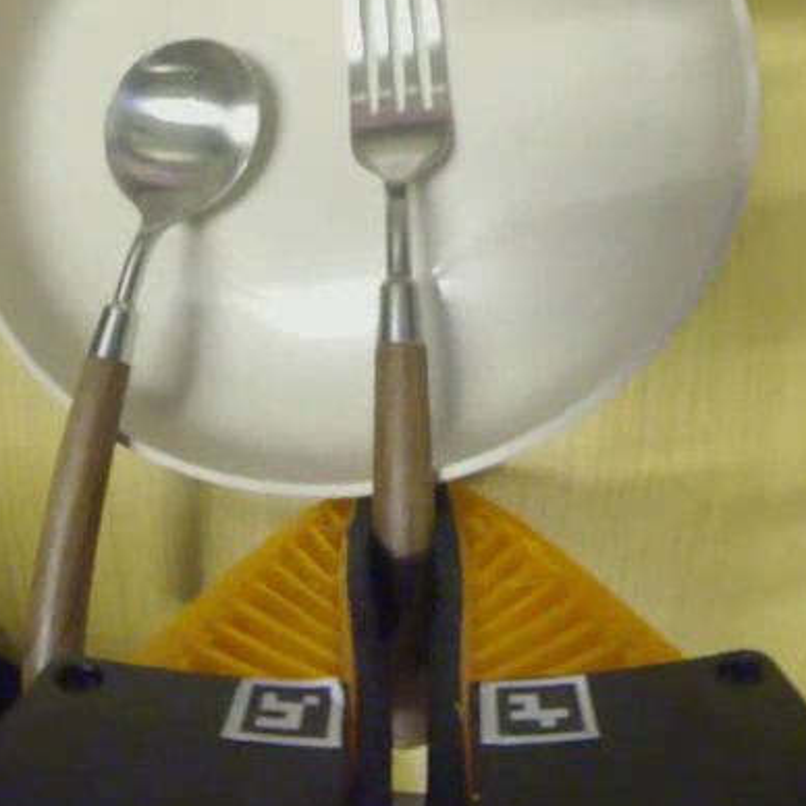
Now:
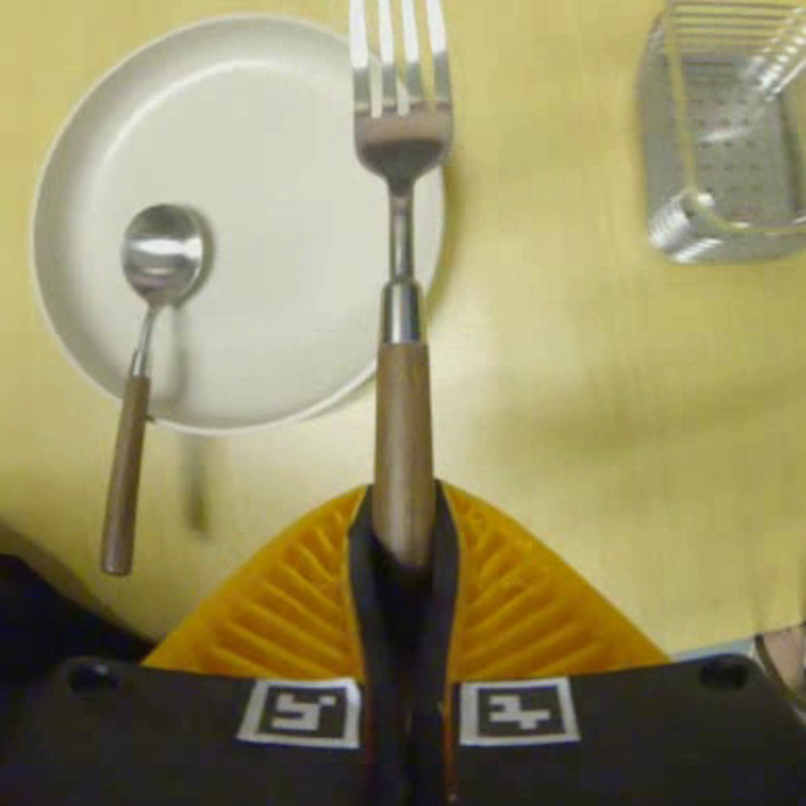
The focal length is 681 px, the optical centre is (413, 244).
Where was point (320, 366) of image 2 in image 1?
[448, 366]
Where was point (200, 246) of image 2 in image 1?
[255, 118]
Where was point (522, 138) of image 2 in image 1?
[795, 32]
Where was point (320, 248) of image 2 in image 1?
[467, 152]
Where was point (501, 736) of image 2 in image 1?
on the gripper
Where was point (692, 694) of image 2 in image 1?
on the gripper
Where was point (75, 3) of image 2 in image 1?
out of view
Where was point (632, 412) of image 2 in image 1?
out of view
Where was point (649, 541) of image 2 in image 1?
out of view
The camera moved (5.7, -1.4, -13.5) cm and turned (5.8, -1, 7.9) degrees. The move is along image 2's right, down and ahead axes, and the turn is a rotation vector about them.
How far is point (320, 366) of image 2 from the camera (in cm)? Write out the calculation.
In image 1: (448, 366)
Lens distortion: too large to triangulate
Depth by eye ≈ 29.0 cm
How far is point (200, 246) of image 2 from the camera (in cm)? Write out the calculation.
In image 1: (255, 118)
Lens distortion: too large to triangulate
Depth by eye ≈ 31.5 cm
